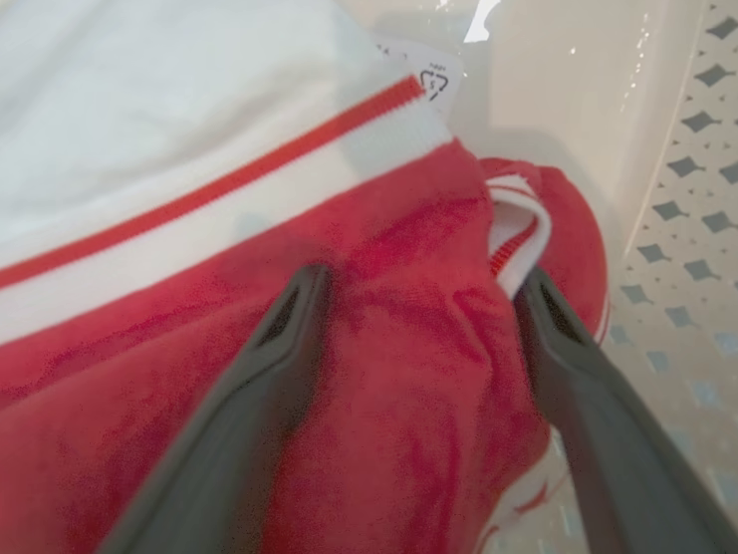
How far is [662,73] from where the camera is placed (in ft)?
0.40

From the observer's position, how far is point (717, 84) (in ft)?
0.34

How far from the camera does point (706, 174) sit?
0.10 meters

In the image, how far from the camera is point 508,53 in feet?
0.43

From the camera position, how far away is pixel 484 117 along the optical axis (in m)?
0.14

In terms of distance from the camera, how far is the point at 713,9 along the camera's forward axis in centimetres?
10.7

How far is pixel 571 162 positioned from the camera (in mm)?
136

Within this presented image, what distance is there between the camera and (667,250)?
11.4 centimetres

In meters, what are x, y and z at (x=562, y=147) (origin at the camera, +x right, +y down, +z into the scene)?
(0.056, -0.038, 0.135)

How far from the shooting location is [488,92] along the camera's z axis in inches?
5.33

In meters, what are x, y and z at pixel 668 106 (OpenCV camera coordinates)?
(0.081, -0.046, 0.120)

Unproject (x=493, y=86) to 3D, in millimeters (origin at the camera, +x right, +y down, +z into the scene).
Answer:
(36, -55, 135)
